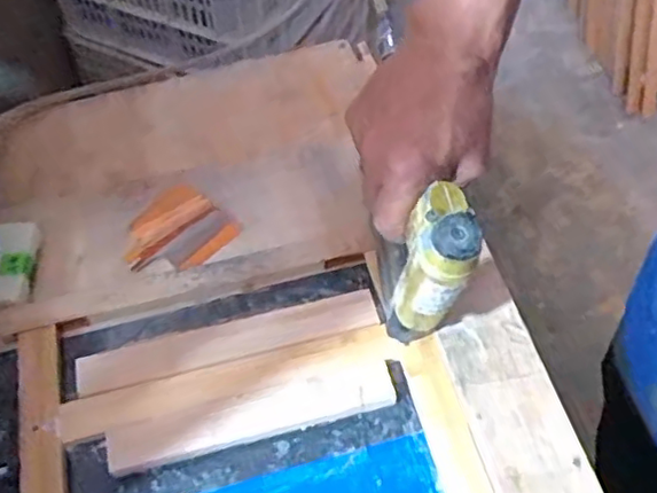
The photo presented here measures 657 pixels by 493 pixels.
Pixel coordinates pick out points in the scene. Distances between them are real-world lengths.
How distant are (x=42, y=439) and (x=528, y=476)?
32.7 centimetres

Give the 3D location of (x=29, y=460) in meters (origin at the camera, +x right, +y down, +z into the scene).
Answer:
(-0.204, 0.146, 0.475)

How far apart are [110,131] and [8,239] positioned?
0.169m

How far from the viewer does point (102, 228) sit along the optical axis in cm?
58.7

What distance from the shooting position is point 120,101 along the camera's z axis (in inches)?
27.82

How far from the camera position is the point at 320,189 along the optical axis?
1.996ft

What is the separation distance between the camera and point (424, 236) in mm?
397

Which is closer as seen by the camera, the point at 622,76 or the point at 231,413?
the point at 231,413

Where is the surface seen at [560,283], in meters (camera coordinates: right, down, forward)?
(0.468, 0.075, 1.409)

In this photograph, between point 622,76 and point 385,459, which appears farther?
point 622,76

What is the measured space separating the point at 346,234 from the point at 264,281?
0.080 m

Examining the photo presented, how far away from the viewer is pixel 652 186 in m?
1.562

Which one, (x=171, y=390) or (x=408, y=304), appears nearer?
(x=408, y=304)

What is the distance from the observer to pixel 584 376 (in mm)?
1294

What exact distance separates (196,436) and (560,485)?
0.243m

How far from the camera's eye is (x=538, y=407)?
1.569 feet

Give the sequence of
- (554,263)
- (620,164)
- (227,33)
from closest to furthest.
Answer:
1. (227,33)
2. (554,263)
3. (620,164)

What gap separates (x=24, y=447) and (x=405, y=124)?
13.22 inches

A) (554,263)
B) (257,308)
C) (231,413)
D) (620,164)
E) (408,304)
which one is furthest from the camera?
(620,164)

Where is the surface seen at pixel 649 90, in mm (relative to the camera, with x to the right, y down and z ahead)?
(744, -363, 1615)

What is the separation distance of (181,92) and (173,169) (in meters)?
0.109

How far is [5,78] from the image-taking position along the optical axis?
1.104 meters

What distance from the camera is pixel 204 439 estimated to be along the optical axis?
0.476m
